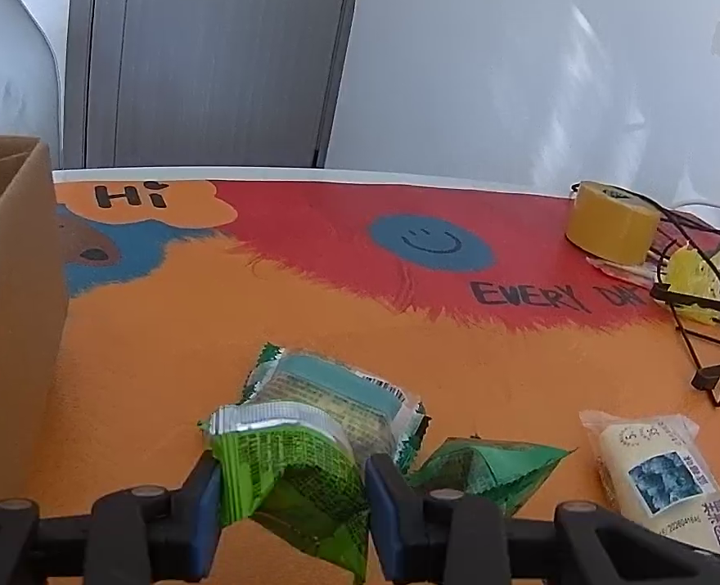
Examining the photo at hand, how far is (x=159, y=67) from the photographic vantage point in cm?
169.3

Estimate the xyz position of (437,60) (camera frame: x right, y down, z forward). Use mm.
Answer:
(199, -574, 1427)

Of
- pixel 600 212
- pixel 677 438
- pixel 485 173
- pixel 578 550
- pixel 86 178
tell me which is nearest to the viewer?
pixel 578 550

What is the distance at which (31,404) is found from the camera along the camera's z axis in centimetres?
17.5

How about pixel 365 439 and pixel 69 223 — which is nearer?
pixel 365 439

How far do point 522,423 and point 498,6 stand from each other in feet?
3.806

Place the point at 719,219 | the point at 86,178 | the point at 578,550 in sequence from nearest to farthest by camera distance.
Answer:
the point at 578,550 < the point at 86,178 < the point at 719,219

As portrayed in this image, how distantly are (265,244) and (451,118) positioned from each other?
3.651 feet

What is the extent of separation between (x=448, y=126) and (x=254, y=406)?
4.414 ft

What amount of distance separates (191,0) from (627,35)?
1270 mm

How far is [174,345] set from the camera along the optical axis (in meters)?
0.280

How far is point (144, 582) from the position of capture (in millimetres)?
68

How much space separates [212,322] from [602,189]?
0.383 meters

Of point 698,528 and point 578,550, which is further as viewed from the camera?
point 698,528

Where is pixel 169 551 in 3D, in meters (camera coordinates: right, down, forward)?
(-0.031, 0.043, 0.091)

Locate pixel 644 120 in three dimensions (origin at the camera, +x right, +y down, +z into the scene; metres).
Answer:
(0.469, -0.282, 0.896)

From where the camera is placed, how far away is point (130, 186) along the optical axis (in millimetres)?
430

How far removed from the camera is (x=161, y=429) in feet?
0.758

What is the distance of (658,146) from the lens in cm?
87.3

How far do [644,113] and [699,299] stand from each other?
1.888 ft

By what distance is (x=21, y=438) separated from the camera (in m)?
0.160

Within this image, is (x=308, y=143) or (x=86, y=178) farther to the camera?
(x=308, y=143)

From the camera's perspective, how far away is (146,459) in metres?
0.216
